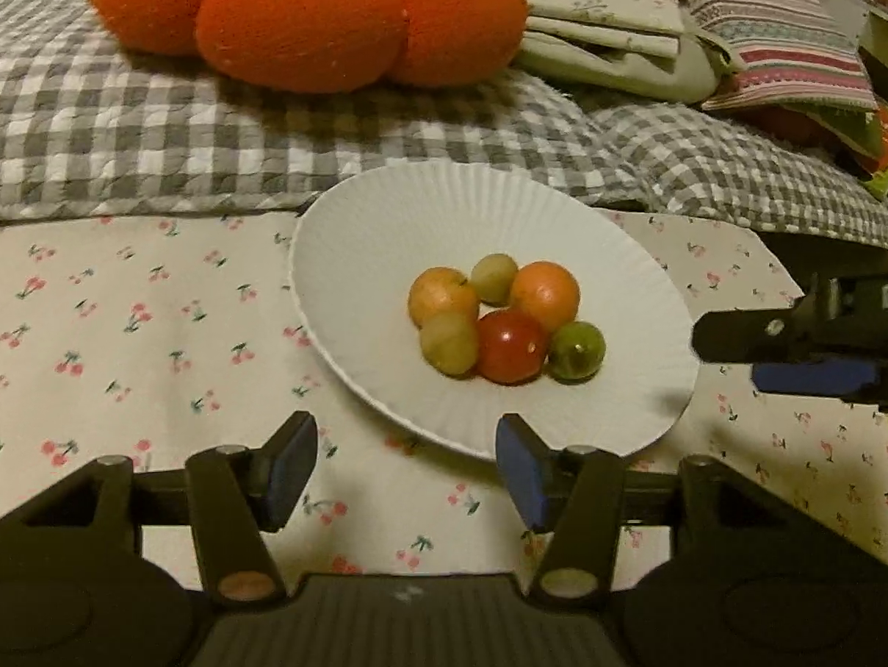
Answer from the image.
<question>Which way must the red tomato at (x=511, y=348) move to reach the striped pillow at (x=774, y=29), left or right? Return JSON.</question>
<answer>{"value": "right"}</answer>
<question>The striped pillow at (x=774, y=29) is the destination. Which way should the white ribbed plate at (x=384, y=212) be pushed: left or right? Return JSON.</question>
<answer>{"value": "right"}</answer>
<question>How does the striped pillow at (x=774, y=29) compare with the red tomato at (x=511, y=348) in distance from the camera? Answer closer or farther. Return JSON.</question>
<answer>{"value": "farther"}</answer>
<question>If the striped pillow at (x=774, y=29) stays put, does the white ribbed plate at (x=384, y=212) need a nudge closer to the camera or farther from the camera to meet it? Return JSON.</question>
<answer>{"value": "farther"}</answer>
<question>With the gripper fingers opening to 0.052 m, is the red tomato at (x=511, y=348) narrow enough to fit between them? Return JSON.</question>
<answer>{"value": true}</answer>
